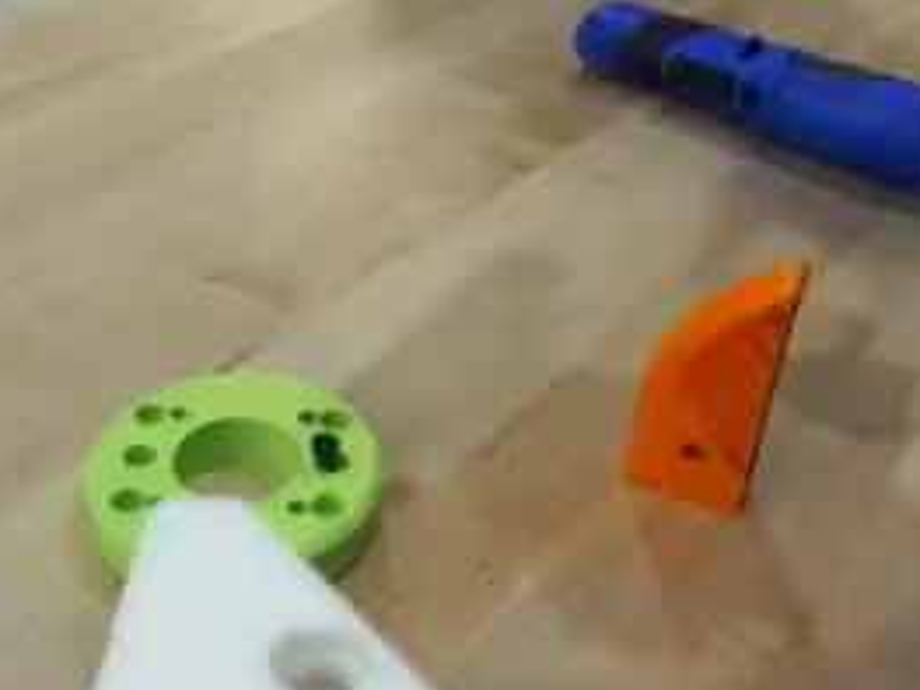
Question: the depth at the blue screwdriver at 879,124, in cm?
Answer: Somewhere near 57.2 centimeters.

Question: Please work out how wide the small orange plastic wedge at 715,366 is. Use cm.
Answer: Close to 3.8 centimeters.

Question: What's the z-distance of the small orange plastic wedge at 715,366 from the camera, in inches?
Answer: The camera is 15.1 inches from the small orange plastic wedge at 715,366.

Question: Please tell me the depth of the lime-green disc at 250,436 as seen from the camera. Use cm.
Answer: 40.4 centimeters.

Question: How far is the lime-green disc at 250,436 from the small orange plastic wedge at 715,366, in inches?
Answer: Roughly 5.8 inches.

